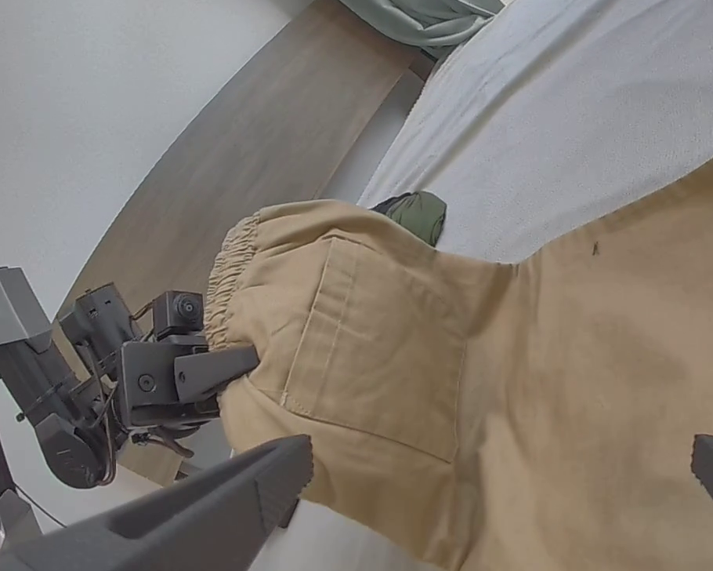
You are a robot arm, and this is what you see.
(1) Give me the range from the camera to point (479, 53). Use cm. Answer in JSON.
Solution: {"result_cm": 90.1}
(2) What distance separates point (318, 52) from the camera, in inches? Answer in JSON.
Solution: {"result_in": 46.6}
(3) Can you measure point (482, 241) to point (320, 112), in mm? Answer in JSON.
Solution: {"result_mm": 911}
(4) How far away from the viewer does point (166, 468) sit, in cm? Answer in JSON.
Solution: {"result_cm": 89.9}
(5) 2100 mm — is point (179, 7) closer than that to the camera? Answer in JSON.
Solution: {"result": true}
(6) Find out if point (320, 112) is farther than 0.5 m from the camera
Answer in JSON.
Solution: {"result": true}
